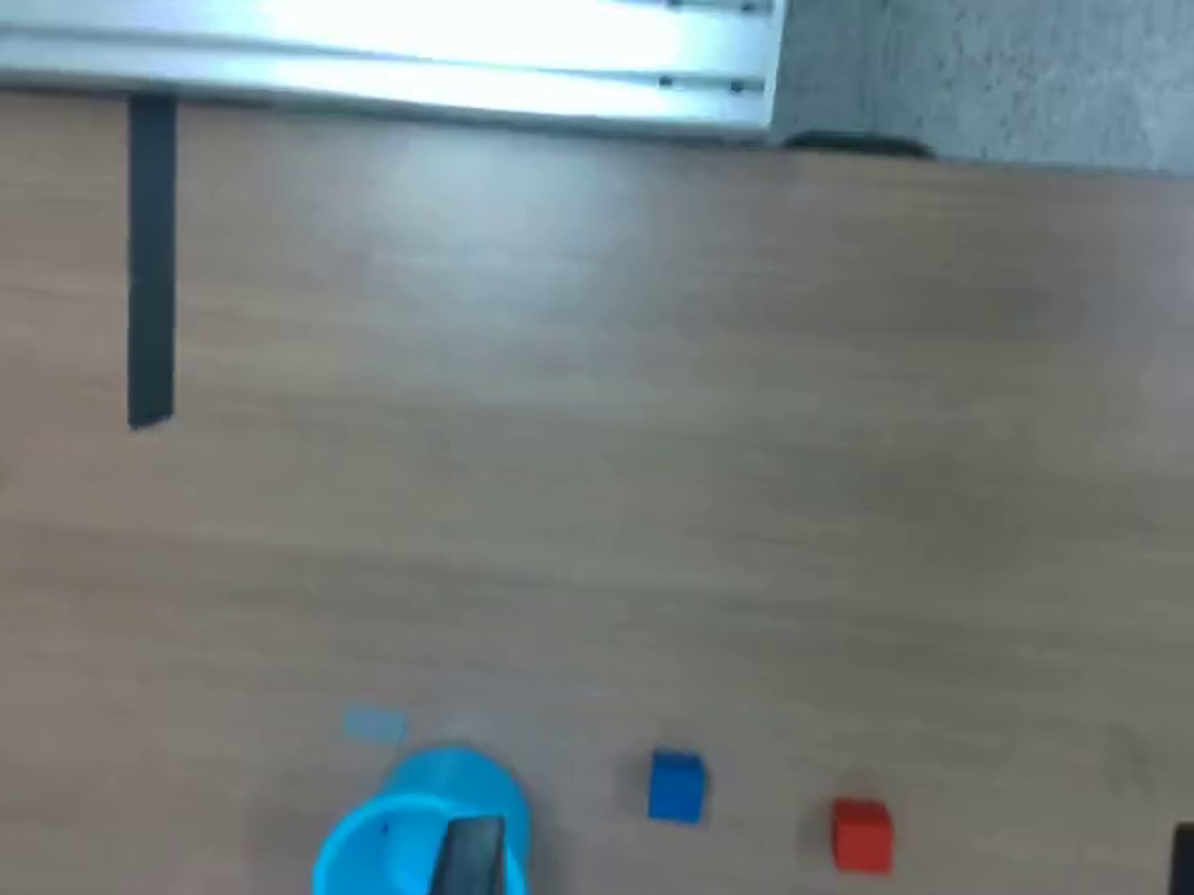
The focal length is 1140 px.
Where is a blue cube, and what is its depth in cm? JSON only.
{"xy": [678, 785], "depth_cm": 55.8}
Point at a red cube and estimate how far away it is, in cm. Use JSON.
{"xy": [859, 834], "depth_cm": 55.4}
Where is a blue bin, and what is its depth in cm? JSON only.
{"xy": [385, 843], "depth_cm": 59.6}
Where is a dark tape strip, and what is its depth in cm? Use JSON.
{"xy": [152, 260], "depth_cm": 56.4}
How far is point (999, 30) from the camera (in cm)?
119.7
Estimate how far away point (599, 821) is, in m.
0.59
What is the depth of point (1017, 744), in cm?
56.7
